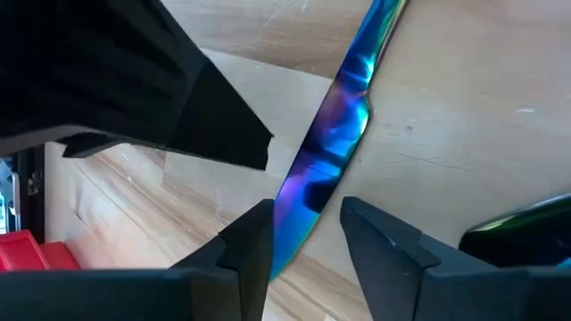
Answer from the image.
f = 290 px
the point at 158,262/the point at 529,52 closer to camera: The point at 529,52.
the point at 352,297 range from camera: 0.104 m.
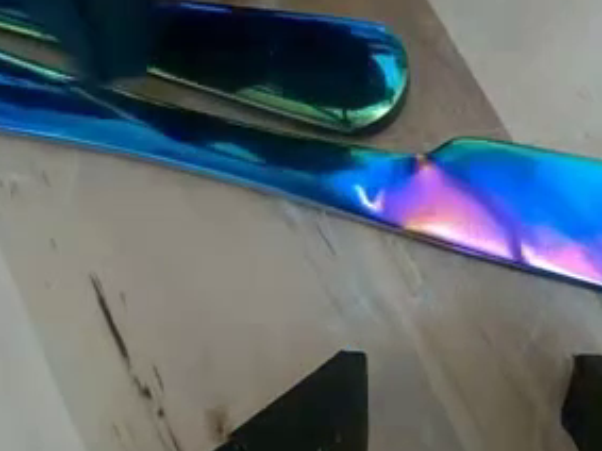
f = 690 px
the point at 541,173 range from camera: 0.107 m.
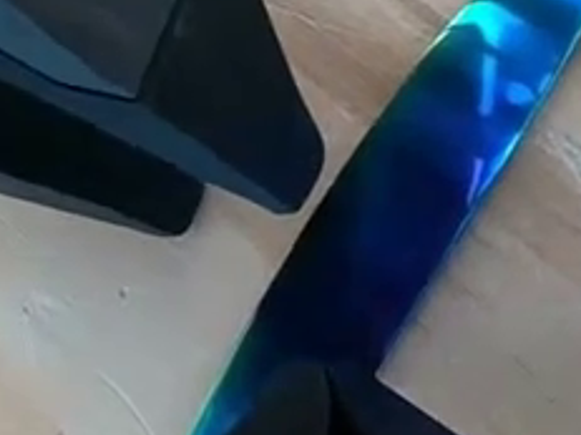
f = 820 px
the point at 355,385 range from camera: 0.094 m.
